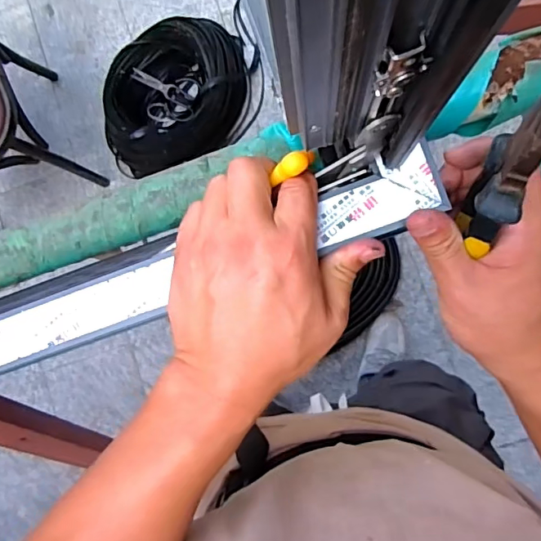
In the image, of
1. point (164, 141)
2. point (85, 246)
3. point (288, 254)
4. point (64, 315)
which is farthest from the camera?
point (164, 141)

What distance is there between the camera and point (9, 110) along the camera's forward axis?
1200 mm

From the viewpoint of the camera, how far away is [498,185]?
0.28 metres

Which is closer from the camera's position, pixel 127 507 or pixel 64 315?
pixel 127 507

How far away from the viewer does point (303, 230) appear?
0.999 ft

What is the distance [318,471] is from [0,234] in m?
0.34

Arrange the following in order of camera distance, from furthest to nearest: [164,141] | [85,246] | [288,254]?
1. [164,141]
2. [85,246]
3. [288,254]

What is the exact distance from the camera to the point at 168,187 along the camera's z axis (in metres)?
0.43

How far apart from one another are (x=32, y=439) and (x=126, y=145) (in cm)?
93.4

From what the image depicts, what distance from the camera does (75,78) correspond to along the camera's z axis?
1630 millimetres

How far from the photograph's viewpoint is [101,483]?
307mm

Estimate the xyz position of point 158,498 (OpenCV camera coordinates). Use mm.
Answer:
(-66, 134, 302)

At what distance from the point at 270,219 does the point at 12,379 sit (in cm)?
158.3

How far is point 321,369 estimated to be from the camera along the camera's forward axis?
4.878 ft

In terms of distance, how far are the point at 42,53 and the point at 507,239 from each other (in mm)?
1744

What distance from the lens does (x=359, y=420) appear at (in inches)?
17.79

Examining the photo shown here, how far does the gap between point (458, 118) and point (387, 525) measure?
308mm

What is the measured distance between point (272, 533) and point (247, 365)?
0.344 ft

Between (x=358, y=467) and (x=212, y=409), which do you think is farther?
(x=358, y=467)

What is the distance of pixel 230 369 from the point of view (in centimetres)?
31.1

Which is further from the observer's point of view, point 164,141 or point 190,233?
point 164,141

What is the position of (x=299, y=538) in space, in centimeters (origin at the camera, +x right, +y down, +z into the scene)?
(1.8, 16.2, 31.3)

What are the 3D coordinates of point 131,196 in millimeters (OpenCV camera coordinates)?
(-121, -65, 434)
